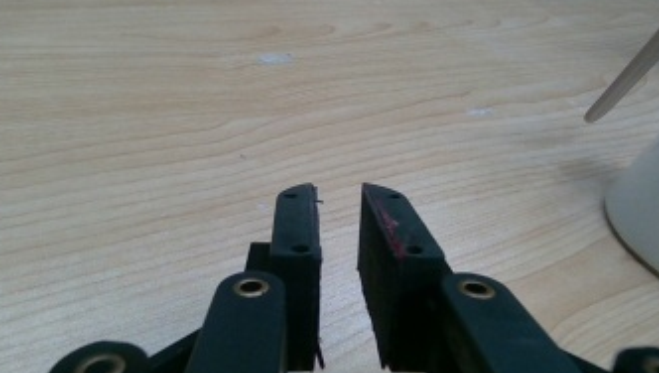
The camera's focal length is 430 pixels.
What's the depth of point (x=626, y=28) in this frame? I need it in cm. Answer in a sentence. From the lens, point (x=626, y=28) is about 44.0 cm away.
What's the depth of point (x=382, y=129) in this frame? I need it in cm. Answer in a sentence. From the lens, point (x=382, y=129) is about 22.9 cm away.
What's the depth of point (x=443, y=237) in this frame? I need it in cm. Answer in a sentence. From the lens, point (x=443, y=237) is about 18.2 cm away.
